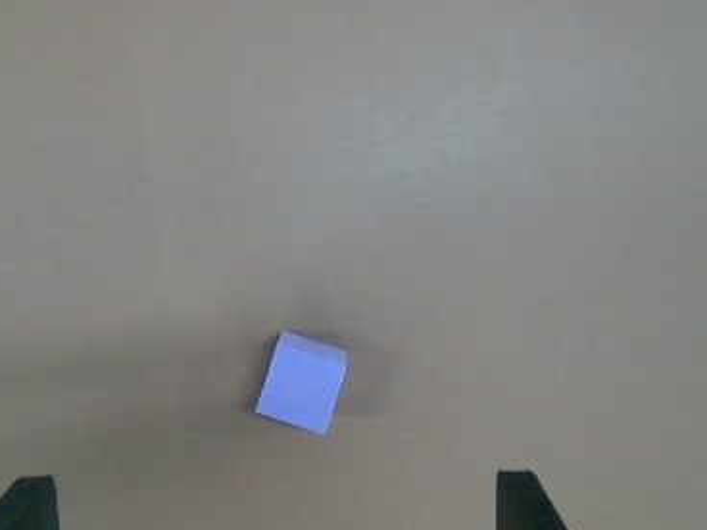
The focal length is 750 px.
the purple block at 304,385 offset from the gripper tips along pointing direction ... 17 inches
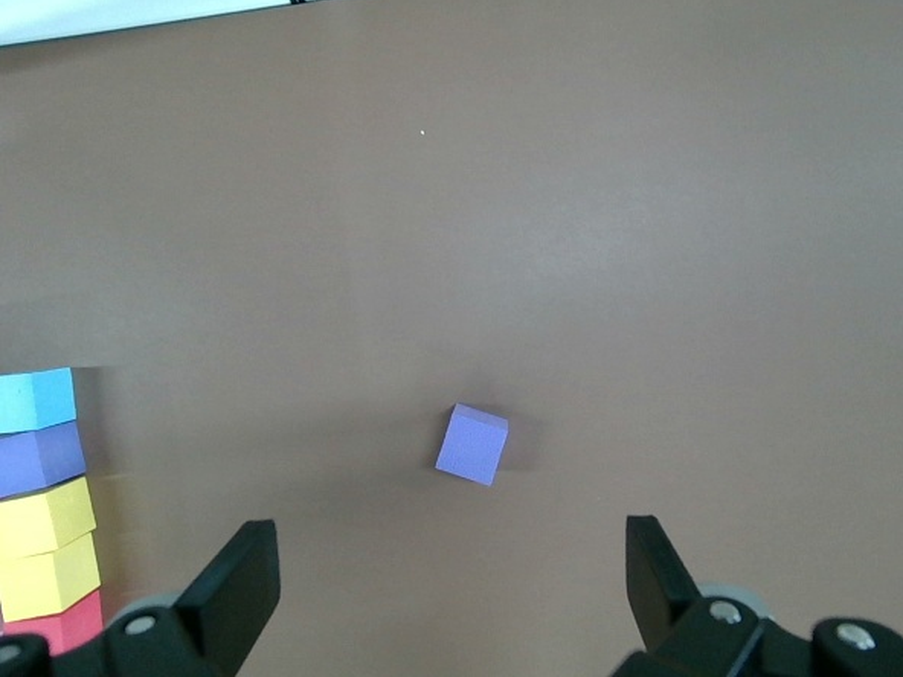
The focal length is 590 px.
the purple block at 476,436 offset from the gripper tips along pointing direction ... 17 inches
